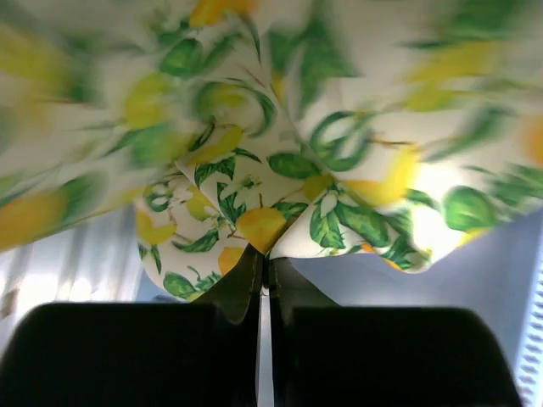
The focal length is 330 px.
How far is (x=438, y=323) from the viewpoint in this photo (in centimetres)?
3.4

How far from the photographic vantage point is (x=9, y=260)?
206mm

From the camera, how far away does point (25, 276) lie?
20.9 cm

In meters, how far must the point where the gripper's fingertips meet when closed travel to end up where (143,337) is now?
0.113

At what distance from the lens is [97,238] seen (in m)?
0.220

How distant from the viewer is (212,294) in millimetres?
89

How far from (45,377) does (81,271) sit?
8.56 inches

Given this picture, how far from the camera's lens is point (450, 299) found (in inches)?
11.80

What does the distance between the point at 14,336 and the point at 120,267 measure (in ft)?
0.681

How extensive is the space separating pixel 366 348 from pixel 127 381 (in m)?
0.027

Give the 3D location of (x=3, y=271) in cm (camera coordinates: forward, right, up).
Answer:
(20.6, -16.9, -4.1)

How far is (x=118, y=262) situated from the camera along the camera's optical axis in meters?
0.224

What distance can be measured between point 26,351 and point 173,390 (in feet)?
0.049

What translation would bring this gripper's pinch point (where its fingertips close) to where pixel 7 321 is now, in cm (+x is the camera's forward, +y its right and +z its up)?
(-11.6, -2.5, 0.8)

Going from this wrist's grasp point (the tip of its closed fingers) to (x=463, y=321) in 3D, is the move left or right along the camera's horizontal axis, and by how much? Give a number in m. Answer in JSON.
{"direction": "right", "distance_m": 0.022}

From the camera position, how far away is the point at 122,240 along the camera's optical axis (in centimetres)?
22.4

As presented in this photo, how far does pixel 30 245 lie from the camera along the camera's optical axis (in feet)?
0.686

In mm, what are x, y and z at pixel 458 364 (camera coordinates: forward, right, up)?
(31, 18, -15)

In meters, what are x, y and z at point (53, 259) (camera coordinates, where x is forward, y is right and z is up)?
(0.213, -0.142, -0.034)
